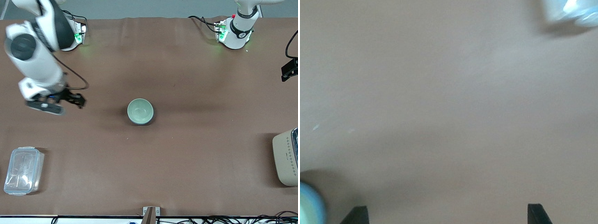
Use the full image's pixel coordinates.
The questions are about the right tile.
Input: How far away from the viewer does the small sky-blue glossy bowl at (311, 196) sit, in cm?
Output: 43.5 centimetres
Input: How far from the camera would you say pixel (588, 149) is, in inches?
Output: 18.2 inches
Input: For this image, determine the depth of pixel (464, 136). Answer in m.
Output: 0.467 metres
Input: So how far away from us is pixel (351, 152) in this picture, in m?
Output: 0.474 metres
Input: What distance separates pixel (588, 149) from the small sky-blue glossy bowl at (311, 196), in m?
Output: 0.468 metres
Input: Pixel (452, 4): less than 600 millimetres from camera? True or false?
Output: true
